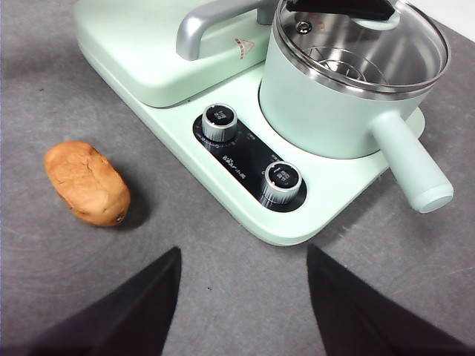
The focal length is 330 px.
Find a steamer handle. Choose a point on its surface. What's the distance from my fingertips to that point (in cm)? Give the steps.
Where the fingertips would meet: at (246, 257), depth ≈ 12.3 cm
Steamer handle: at (427, 189), depth ≈ 24.3 cm
Forward = object depth − fingertip depth = 24.3 − 12.3 = 12.0 cm
Right of the fingertips ≈ 13.2 cm
Down from the fingertips ≈ -2.1 cm
Distance = √(forward² + right² + down²) = √(12.0² + 13.2² + (-2.1)²) = 18.0 cm
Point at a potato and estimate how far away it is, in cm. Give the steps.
Pixel: (83, 177)
Opposite edges: (58, 144), (117, 223)
Apparent span = √((117 − 58)² + (223 − 144)²) = 99 px
Actual span ≈ 9.1 cm
Depth = focal length × actual span / apparent span = 330 × 9.1 / 99 = 30.3 cm
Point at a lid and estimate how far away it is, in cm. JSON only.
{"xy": [129, 36], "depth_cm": 33.9}
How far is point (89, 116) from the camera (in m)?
0.392
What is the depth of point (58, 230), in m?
0.311
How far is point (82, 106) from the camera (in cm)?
39.8
